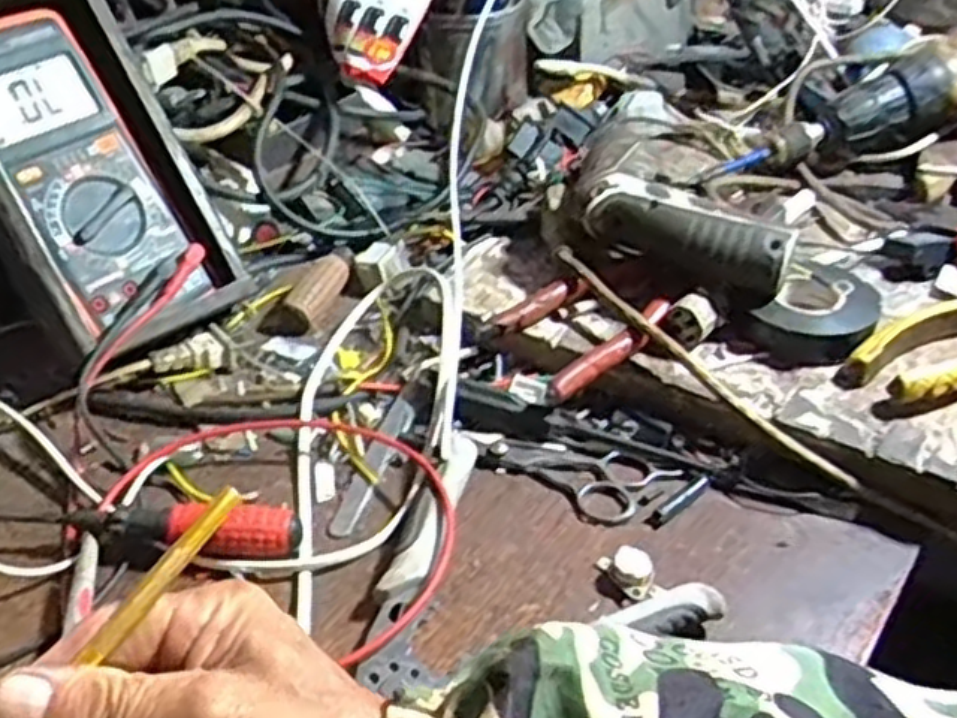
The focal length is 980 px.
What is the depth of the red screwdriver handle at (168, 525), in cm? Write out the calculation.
Opposite edges: (67, 522), (296, 520)
True size ≈ 10.2 cm
Size in pixels = √((296 - 67)² + (522 - 520)²) = 229 px
Depth = focal length × true size / size in pixels = 980 × 10.2 / 229 = 43.7 cm
